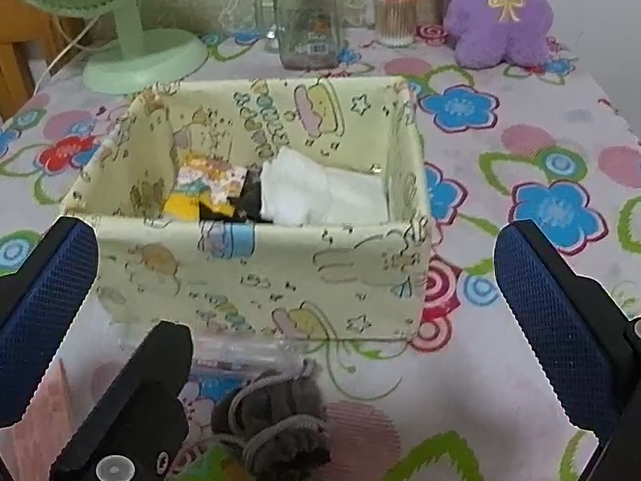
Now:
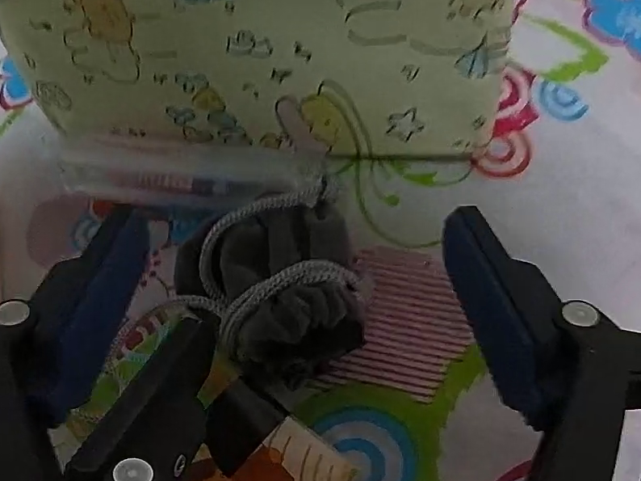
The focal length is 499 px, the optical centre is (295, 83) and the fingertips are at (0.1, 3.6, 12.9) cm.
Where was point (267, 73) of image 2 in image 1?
[267, 296]
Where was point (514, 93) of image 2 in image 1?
[444, 285]
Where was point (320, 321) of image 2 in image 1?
[303, 449]
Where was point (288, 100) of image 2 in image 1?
[280, 310]
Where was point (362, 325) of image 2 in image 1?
[328, 450]
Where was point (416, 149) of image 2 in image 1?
[368, 336]
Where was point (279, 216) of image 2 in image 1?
[277, 387]
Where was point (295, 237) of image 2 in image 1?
[287, 399]
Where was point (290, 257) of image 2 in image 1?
[285, 412]
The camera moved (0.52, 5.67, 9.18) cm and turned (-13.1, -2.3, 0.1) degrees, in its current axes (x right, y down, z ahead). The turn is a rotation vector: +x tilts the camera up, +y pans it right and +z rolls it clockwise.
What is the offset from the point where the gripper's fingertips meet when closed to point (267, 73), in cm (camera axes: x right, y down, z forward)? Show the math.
In image 1: (267, 296)
Lens distortion: too large to triangulate
Estimated depth ≈ 17.2 cm
Right of the camera = (x − centre x) × depth ÷ focal length = (267 − 295) × 17.2 ÷ 499 = -1.0 cm
Down from the camera = (y − centre y) × depth ÷ focal length = (73 − 83) × 17.2 ÷ 499 = -0.3 cm
Offset = (right, down, depth) − fingertips = (-1.0, -0.3, 17.2) − (0.1, 3.6, 12.9) = (-1.1, -3.9, 4.3) cm
Between the fingers? no
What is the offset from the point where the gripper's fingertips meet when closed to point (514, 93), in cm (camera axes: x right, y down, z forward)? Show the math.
In image 1: (444, 285)
Lens distortion: too large to triangulate
Estimated depth ≈ 21.9 cm
Right of the camera ≈ 10.4 cm
Down from the camera ≈ 0.5 cm
Offset = (right, down, depth) − fingertips = (10.4, 0.5, 21.9) − (0.1, 3.6, 12.9) = (10.3, -3.1, 9.0) cm
Between the fingers? no
